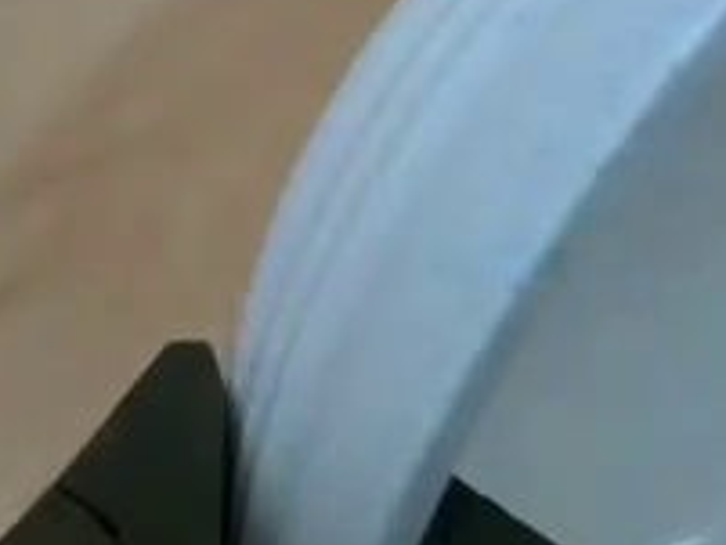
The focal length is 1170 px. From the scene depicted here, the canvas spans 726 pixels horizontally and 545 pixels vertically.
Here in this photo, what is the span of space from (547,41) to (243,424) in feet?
0.116

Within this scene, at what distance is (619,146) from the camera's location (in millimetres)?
64

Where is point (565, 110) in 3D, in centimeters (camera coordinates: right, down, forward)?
(1.1, -0.9, 6.9)

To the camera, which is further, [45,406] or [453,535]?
[45,406]

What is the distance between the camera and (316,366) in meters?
0.080

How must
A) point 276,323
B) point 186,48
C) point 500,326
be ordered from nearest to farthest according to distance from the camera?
point 500,326 < point 276,323 < point 186,48

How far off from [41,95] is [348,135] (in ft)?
0.269

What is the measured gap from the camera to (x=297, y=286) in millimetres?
88

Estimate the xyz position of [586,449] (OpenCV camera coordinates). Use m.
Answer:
(0.022, 0.018, 0.127)

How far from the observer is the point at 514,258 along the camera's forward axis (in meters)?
0.067

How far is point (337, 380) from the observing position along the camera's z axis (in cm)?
7.7

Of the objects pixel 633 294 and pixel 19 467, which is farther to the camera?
pixel 19 467

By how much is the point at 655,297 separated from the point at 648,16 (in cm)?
5.9

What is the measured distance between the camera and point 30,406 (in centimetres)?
16.7

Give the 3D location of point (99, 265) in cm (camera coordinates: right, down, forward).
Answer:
(-3.9, -0.1, 16.8)

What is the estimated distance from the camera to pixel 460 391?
6.6 centimetres

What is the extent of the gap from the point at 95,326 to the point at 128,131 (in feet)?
0.096

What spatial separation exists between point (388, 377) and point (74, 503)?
0.069 ft

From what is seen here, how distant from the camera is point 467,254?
7.0cm

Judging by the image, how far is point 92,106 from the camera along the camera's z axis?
16.3 cm

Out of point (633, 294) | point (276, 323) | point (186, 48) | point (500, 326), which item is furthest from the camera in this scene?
point (186, 48)

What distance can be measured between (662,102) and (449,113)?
18 mm

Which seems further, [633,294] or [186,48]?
[186,48]
